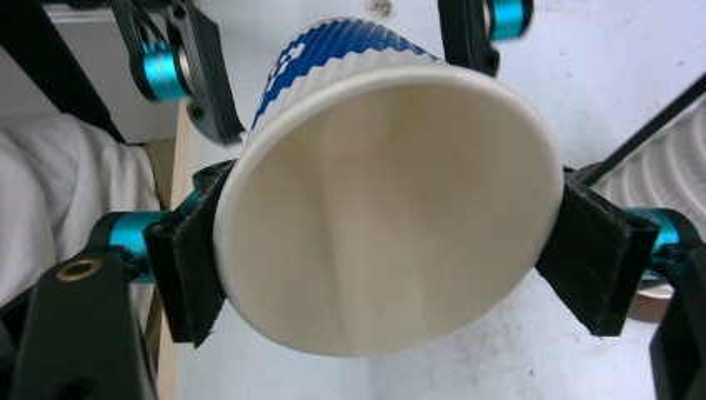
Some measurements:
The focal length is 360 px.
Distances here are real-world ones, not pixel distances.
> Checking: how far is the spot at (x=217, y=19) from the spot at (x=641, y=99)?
That's roughly 0.370 m.
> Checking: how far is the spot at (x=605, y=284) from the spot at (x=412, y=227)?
That's roughly 0.059 m.
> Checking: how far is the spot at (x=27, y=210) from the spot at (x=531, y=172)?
That's roughly 0.329 m.
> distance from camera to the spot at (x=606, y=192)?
It's roughly 0.203 m from the lens.
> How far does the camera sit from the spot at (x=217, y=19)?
The depth is 0.328 m.
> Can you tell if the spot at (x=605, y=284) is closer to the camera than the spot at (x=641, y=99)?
yes
